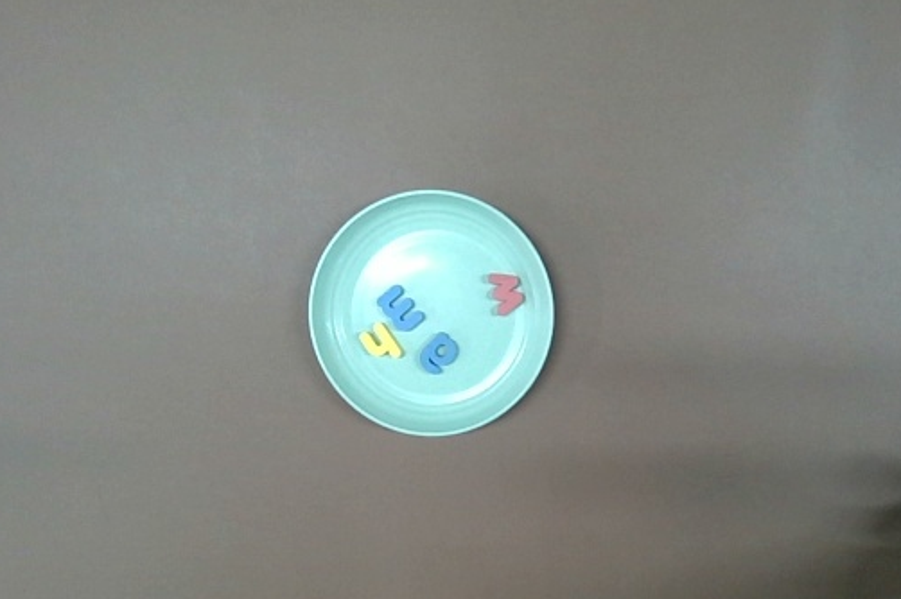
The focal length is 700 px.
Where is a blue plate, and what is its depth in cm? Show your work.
Location: (433, 303)
Edge pixels: (309, 312), (553, 312)
Span in the image = 553 − 309 = 244 px
Real span ≈ 19.9 cm
Distance from the camera = focal length × real span / span in the image = 700 × 19.9 / 244 = 57.1 cm
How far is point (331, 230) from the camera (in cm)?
57.7
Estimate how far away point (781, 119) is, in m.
0.562
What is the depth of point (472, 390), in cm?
59.1
